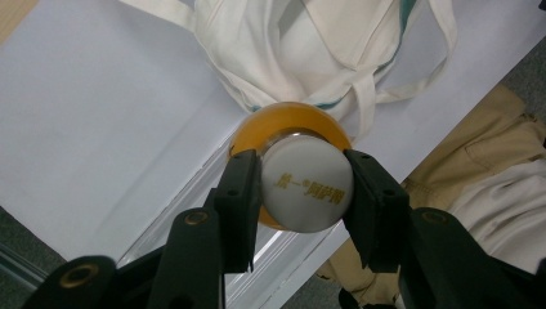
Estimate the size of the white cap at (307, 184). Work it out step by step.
Physical span ≈ 3.1 cm
Opposite edges: (307, 135), (307, 232)
Span in the image = 232 − 135 = 97 px
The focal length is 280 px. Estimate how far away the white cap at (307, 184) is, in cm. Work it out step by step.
Distance = focal length × physical span / span in the image = 280 × 3.1 / 97 = 8.9 cm
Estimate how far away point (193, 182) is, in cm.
37.5
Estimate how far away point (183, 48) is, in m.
0.357
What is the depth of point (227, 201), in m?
0.073
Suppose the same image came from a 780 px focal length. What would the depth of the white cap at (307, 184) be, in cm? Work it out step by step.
Distance = focal length × physical span / span in the image = 780 × 3.1 / 97 = 24.9 cm
